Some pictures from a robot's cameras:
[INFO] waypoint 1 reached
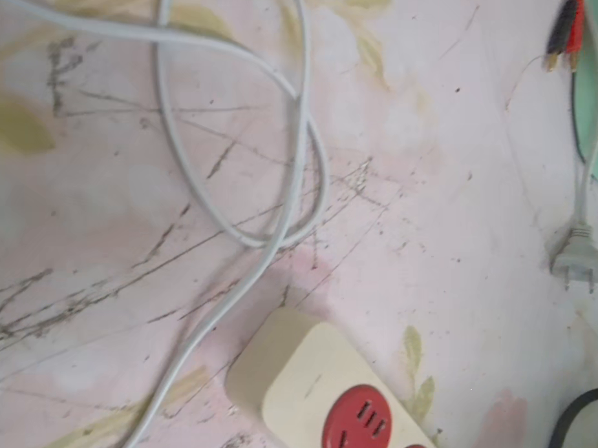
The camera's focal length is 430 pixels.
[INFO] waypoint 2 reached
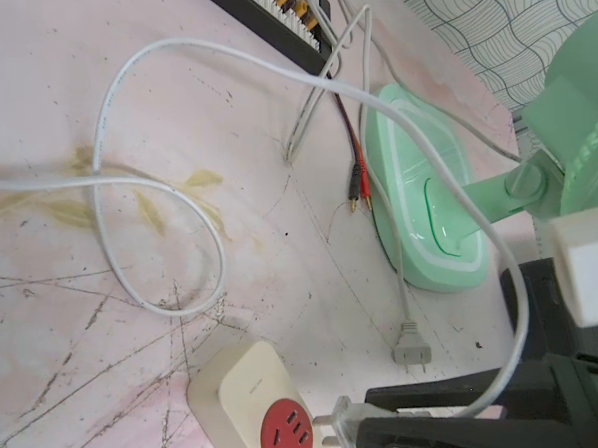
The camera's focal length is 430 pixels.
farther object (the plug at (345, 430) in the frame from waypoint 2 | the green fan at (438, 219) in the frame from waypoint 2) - the green fan
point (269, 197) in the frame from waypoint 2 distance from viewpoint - 12.3 inches
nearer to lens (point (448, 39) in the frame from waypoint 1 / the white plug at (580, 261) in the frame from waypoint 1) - point (448, 39) in the frame from waypoint 1
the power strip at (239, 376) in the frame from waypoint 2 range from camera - 8.3 inches
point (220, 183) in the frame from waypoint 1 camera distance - 6.8 inches
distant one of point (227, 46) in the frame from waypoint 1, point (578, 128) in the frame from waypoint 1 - point (578, 128) in the frame from waypoint 1
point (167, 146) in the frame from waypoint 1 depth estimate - 6.4 inches
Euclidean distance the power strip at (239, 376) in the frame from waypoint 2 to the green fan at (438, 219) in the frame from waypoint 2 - 11.5 inches
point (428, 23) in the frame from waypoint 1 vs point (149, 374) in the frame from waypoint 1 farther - point (428, 23) in the frame from waypoint 1
